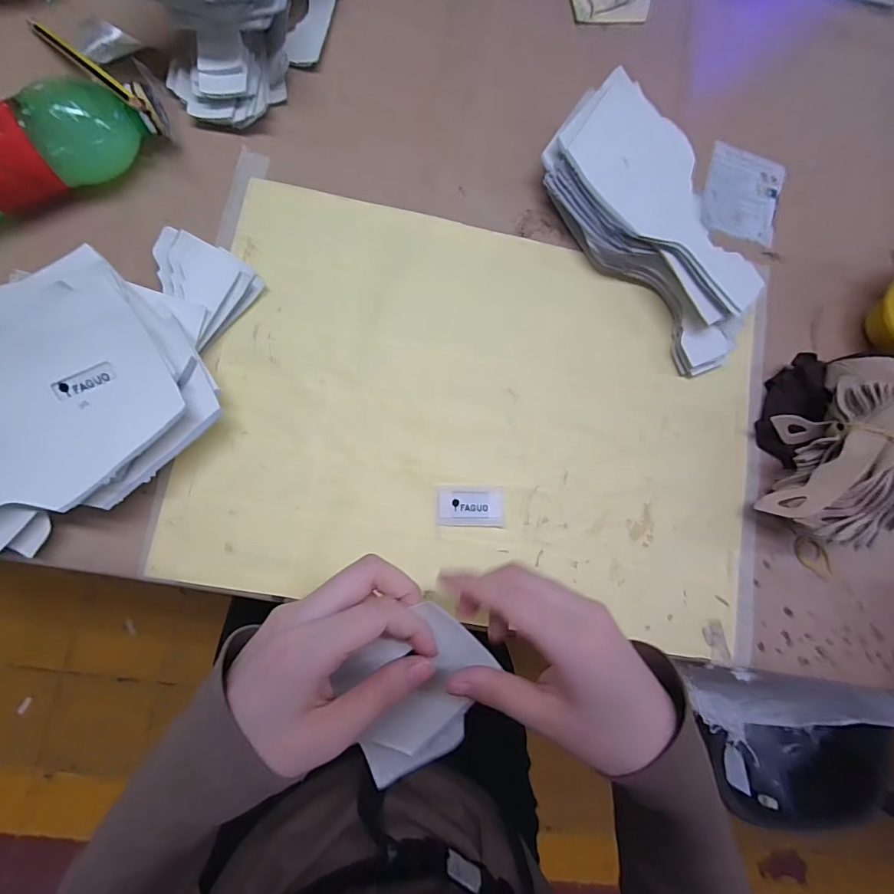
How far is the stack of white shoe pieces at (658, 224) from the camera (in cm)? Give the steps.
Opposite edges: (570, 114), (740, 328)
Physical span ≈ 22.7 cm
Apparent span = √((740 - 570)² + (328 - 114)²) = 273 px
Focal length ≈ 450 px
Depth = focal length × physical span / apparent span = 450 × 22.7 / 273 = 37.4 cm
